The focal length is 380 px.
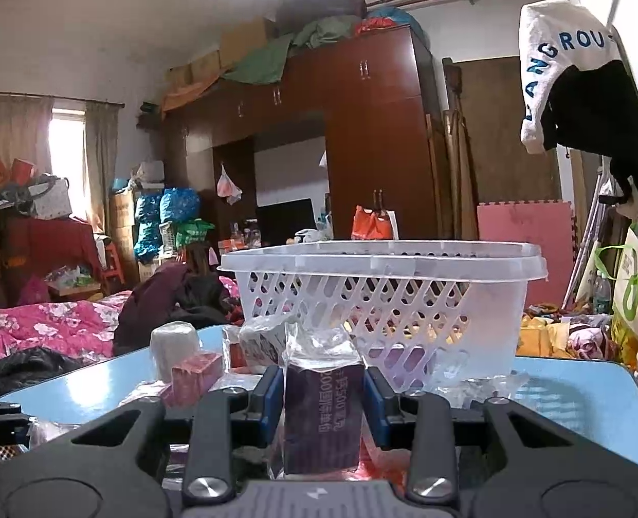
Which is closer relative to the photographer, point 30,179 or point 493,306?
point 493,306

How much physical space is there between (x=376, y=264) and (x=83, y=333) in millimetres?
1566

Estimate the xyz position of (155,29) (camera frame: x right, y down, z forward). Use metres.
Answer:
(-1.657, -2.363, 3.138)

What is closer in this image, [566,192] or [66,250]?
[566,192]

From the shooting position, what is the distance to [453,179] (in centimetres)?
261.6

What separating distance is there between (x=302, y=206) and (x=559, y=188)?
2.086m

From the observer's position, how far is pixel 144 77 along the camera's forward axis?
12.571 feet

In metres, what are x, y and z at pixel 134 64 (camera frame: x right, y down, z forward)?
(-2.134, -2.304, 3.694)

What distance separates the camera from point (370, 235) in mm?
2568

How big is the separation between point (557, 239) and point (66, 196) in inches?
152.32

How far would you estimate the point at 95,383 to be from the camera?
36.0cm

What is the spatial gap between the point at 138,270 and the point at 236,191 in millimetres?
1203

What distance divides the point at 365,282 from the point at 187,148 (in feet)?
12.074

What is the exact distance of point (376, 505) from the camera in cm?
5.1

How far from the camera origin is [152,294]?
1334 millimetres

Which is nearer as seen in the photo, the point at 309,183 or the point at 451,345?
the point at 451,345

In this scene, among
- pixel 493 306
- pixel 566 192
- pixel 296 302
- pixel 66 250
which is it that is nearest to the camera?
pixel 493 306

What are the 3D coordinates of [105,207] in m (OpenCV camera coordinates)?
(-2.172, -0.556, 3.458)

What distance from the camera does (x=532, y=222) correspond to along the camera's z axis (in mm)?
2429

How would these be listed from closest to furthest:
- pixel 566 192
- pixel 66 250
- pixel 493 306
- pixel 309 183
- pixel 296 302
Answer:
pixel 493 306
pixel 296 302
pixel 566 192
pixel 66 250
pixel 309 183

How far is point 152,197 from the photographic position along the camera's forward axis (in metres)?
3.384

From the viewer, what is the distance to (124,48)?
3332 mm

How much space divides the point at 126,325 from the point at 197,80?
2962 mm
